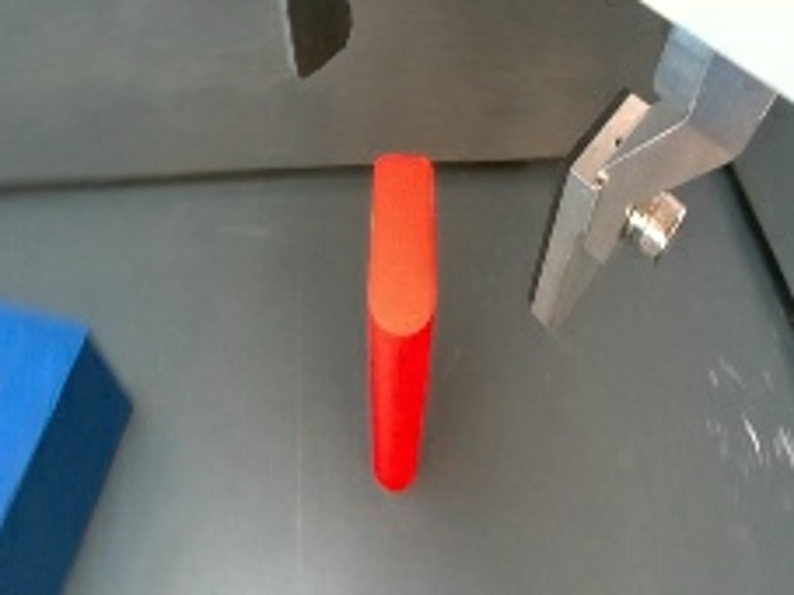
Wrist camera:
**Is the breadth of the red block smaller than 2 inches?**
yes

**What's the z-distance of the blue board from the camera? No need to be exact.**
Somewhere near 8 inches.

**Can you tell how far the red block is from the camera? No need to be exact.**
The red block sits about 7 inches away.

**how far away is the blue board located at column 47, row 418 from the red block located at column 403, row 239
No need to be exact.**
That's roughly 5 inches.

